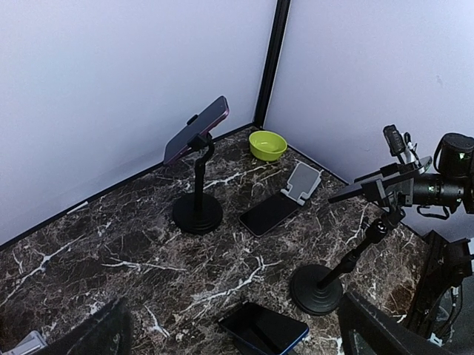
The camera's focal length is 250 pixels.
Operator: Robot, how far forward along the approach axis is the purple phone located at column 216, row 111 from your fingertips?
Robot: 0.345 m
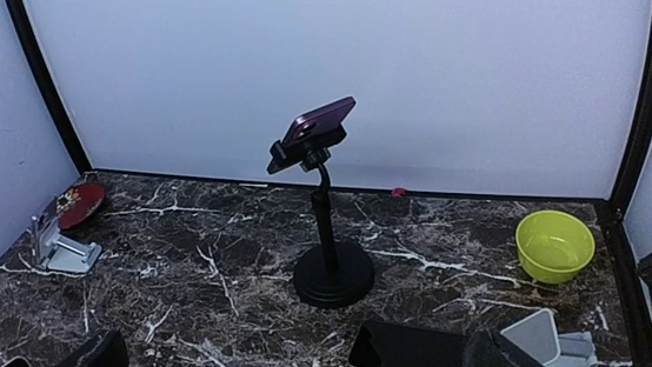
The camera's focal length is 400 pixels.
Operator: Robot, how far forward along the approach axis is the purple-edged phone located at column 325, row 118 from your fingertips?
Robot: 0.299 m
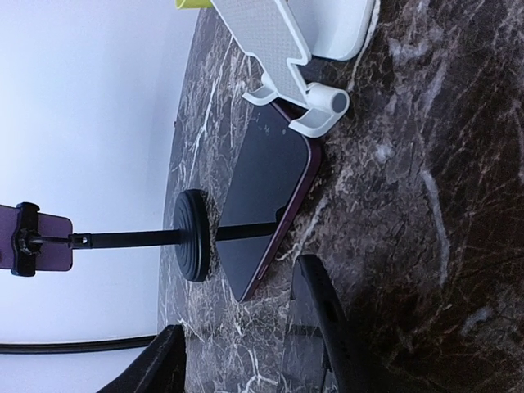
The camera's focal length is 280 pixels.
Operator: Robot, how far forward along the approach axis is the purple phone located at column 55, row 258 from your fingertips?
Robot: 0.157 m
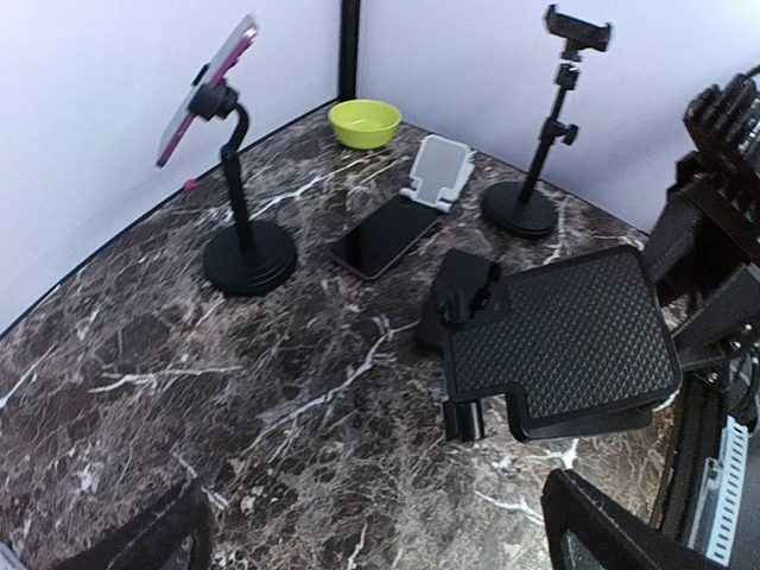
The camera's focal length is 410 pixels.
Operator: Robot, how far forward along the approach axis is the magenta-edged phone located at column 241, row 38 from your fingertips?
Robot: 0.243 m
